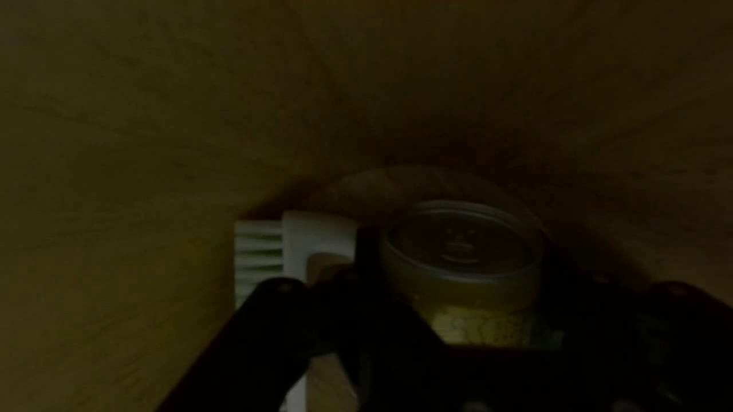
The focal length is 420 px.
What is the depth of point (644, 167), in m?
0.116
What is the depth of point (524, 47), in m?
0.076
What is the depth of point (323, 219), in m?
0.155
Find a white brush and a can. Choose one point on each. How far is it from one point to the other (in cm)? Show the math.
White brush: pixel (276, 244), depth ≈ 14.9 cm
Can: pixel (461, 252), depth ≈ 13.5 cm
Offset across the image ≈ 6.3 cm
Depth offset = 14.9 − 13.5 = 1.4 cm
Distance = √(offset across the image² + depth offset²) = √(6.3² + 1.4²) = 6.5 cm
